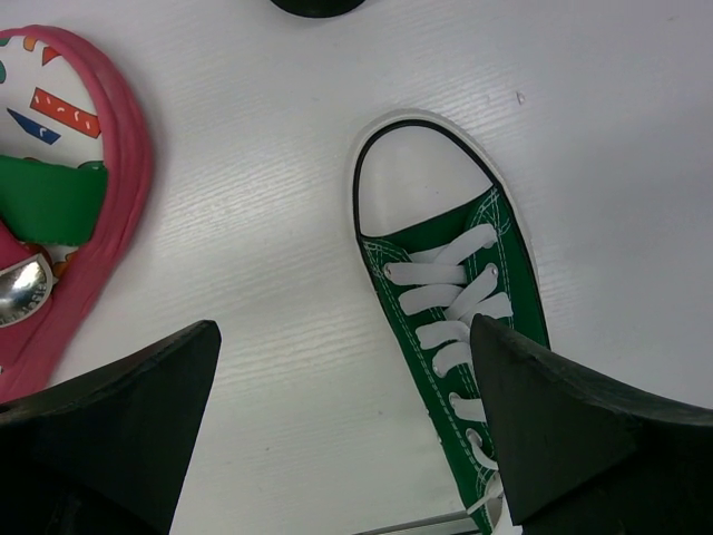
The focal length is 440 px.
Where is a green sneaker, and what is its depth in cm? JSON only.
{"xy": [441, 239], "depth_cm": 21.7}
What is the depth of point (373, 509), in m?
0.302
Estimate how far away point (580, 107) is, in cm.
24.2
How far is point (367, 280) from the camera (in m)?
0.271
